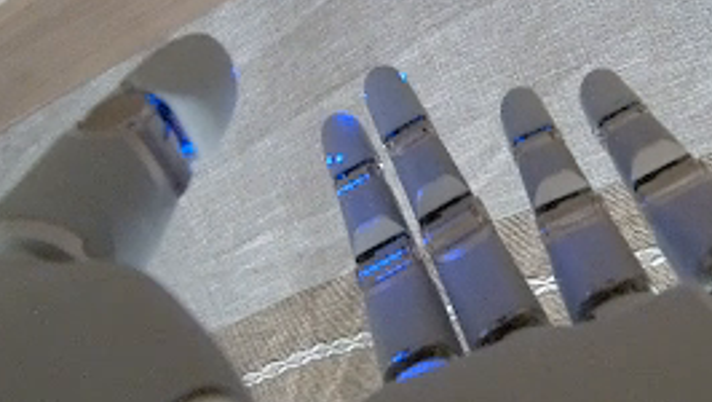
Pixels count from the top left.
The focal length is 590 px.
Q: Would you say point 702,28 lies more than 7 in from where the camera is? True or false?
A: True
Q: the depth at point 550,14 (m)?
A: Maybe 0.377 m.
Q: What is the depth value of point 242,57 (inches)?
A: It's about 20.1 in away.
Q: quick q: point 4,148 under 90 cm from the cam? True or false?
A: True
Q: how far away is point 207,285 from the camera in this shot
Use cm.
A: The depth is 59.6 cm.
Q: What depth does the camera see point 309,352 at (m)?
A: Point 309,352 sits about 0.560 m away.
